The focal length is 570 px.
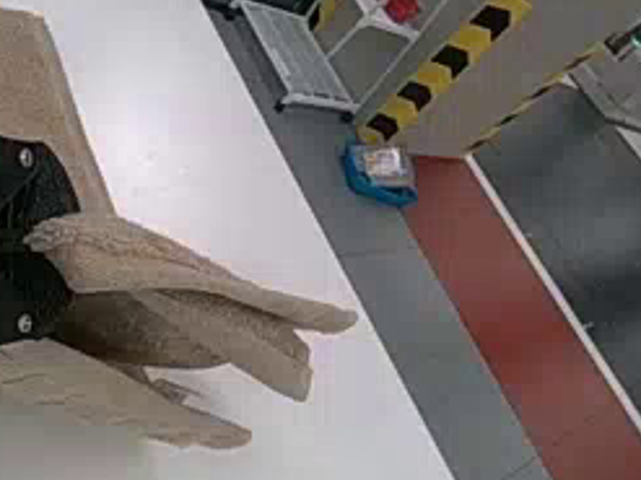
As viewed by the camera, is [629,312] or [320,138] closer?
[320,138]

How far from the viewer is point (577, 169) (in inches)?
168.87

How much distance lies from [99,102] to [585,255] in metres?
3.387

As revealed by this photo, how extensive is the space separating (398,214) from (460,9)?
792 mm

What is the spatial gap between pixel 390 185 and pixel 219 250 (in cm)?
181.0

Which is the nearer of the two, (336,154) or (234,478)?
(234,478)

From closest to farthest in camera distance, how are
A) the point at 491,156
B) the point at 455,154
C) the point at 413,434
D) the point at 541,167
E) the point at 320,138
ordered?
the point at 413,434
the point at 320,138
the point at 455,154
the point at 491,156
the point at 541,167

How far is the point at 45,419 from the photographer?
28.1 cm

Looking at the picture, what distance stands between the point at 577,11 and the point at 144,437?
2376mm

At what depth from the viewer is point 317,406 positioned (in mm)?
402

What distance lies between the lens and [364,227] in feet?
6.859

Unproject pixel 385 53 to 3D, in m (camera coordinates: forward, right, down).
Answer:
(2.305, 0.257, -0.757)

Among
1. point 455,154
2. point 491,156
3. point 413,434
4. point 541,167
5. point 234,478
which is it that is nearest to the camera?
point 234,478

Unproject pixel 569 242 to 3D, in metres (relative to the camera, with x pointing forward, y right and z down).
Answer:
(3.317, 1.399, 0.014)

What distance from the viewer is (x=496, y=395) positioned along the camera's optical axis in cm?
202.8

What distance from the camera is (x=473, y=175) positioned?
118.22 inches

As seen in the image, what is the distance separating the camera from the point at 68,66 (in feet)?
1.419

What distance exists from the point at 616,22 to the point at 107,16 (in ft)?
8.090

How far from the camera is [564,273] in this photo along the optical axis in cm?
301.5

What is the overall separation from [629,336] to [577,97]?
11.122ft

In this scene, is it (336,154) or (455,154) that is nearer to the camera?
(336,154)

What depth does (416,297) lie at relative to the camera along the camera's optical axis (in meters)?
2.050

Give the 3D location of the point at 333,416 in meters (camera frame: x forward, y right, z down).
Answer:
(0.406, 0.008, 0.126)
